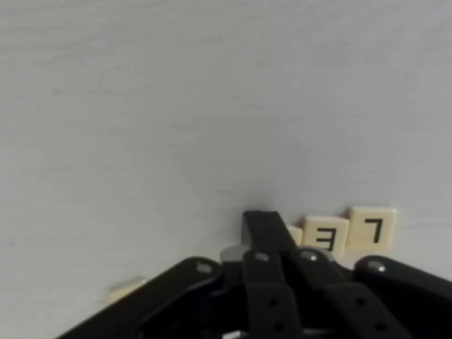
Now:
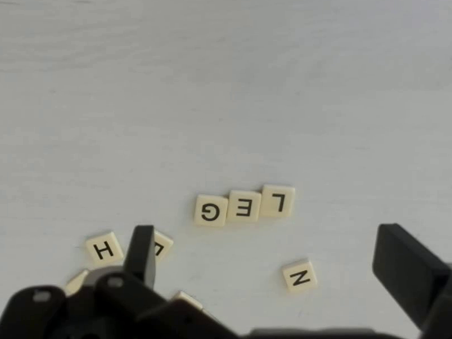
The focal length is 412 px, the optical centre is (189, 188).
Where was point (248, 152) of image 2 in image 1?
[331, 163]
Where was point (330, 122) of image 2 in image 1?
[450, 114]
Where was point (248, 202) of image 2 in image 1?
[330, 232]
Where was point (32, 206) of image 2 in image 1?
[36, 249]
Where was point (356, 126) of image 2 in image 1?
out of view
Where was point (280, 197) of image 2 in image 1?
[376, 222]
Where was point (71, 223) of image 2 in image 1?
[89, 270]
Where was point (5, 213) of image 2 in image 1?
[1, 261]
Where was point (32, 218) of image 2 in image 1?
[37, 265]
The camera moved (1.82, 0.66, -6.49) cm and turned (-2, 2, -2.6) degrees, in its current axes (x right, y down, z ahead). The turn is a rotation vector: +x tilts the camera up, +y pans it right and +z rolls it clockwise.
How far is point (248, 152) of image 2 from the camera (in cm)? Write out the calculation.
Same point in image 1: (331, 163)
Lens distortion: small
Without the rotation = (331, 163) rotated by (2, -2, 2.6) degrees = (317, 155)
Shift in x = 317 − 248 = 69 px
Pixels from centre = 317 − 189 = 128 px
Depth = (focal length × move right − pixels from centre × move ahead) ÷ shift = (412 × 1.82 − 128 × (-6.49)) ÷ 69 = (749.84 − (-830.72)) ÷ 69 = 1580.56 ÷ 69 = 22.9 cm
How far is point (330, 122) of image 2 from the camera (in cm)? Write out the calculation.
Same point in image 1: (450, 114)
Lens distortion: small
Without the rotation = (450, 114) rotated by (2, -2, 2.6) degrees = (435, 112)
Shift in x = 435 − 330 = 105 px
Pixels from centre = 435 − 189 = 246 px
Depth = (focal length × move right − pixels from centre × move ahead) ÷ shift = (412 × 1.82 − 246 × (-6.49)) ÷ 105 = (749.84 − (-1596.54)) ÷ 105 = 2346.38 ÷ 105 = 22.3 cm
